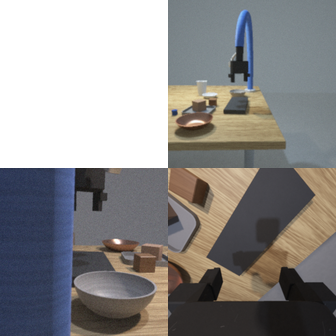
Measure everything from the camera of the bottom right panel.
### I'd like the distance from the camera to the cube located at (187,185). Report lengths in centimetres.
Maybe 14.8 centimeters.

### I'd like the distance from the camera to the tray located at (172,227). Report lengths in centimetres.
Maybe 21.9 centimeters.

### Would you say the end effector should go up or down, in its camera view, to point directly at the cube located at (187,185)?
Shift up, then it points at the cube located at (187,185).

